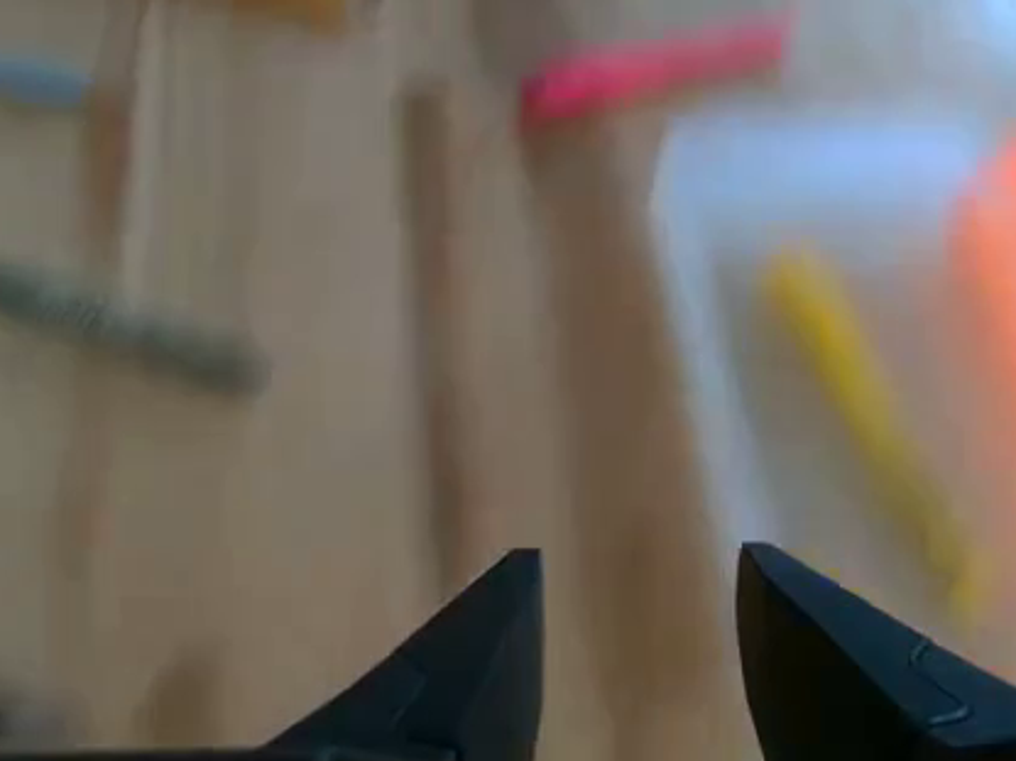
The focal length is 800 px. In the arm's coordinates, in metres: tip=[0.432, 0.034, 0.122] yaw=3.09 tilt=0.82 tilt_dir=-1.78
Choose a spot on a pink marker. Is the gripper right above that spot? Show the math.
Pink marker: pixel (608, 77)
Going straight down, the gripper lands at: (520, 697)
Gap right in the picture ≈ 0.029 m
Gap up in the picture ≈ 0.237 m
Picture right, in the arm's axes = (cos(yaw), sin(yaw)) = (cos(3.09), sin(3.09)) = (-0.999, 0.052)
Picture up, in the arm's axes = (-sin(yaw), cos(yaw)) = (-0.052, -0.999)
Move = gap right * picture right + gap up * picture up = 0.029 * (-0.999, 0.052) + 0.237 * (-0.052, -0.999) = (-0.041, -0.235) m
Goal = tip + move = (0.432, 0.034) + (-0.041, -0.235) = (0.391, -0.201) m
Length of the move = sqrt((-0.041)^2 + (-0.235)^2) = 0.239 m
Lined up (within 0.02 m)? 0.239 >= 0.02, so no
